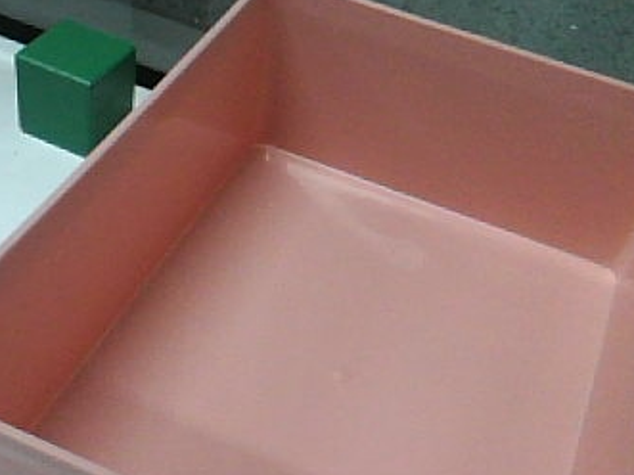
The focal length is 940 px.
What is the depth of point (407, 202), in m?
0.535
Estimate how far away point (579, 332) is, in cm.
48.0
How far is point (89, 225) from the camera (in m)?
0.384
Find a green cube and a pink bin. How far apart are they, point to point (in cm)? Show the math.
Green cube: pixel (75, 71), depth ≈ 50.4 cm
Pink bin: pixel (368, 292), depth ≈ 48.3 cm
Difference across the image ≈ 19.3 cm
Depth difference = 50.4 - 48.3 = 2.1 cm
Straight-line distance = sqrt(difference across the image^2 + depth difference^2) = sqrt(19.3^2 + 2.1^2) = 19.4 cm
